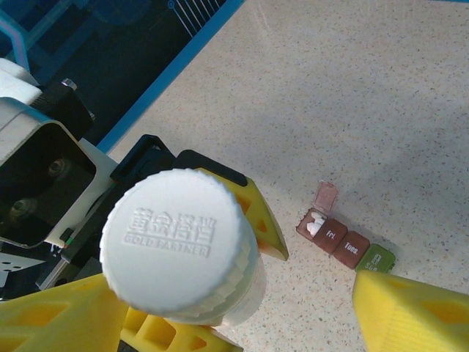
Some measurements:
What is the position of the pill strip in meters, measured from the camera along the axes x forward, y left, z up?
=> (0.337, -0.129, -0.079)
